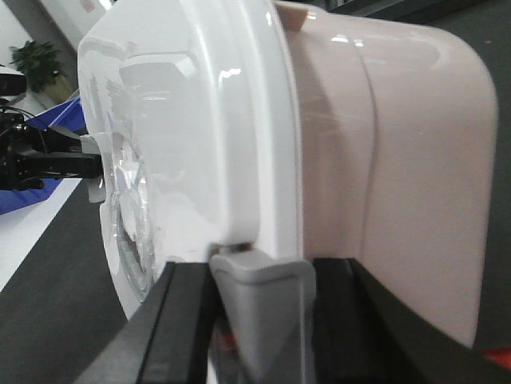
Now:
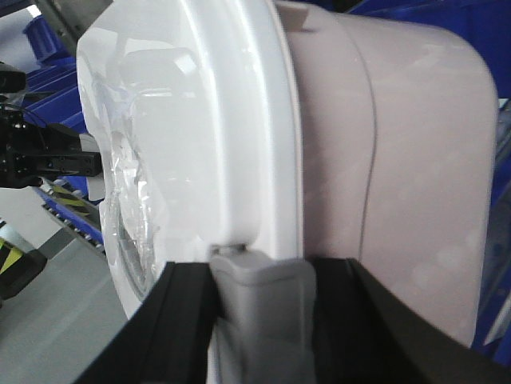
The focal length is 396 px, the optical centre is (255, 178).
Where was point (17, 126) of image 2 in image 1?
[18, 128]
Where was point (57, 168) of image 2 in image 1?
[57, 170]
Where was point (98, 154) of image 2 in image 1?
[99, 155]
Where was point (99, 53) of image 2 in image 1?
[100, 53]
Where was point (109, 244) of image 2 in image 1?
[110, 246]
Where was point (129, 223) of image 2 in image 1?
[130, 225]
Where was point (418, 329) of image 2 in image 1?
on the gripper
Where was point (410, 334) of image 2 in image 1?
on the gripper
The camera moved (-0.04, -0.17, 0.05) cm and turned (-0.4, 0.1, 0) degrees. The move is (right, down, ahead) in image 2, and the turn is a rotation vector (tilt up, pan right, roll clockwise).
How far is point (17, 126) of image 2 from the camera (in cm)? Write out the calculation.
Same point in image 1: (18, 128)
Lens distortion: small
Without the rotation = (18, 128) rotated by (0.4, -0.1, 0) degrees = (17, 125)
Disparity in y = 125 - 126 = -1 px, too small to triangulate
Estimated depth ≈ 38.2 cm
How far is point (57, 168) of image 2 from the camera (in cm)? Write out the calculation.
Same point in image 1: (57, 170)
Lens distortion: small
Without the rotation = (57, 170) rotated by (0.4, -0.1, 0) degrees = (56, 167)
Disparity in x = 56 - 57 = -1 px, too small to triangulate
Estimated depth ≈ 38.8 cm
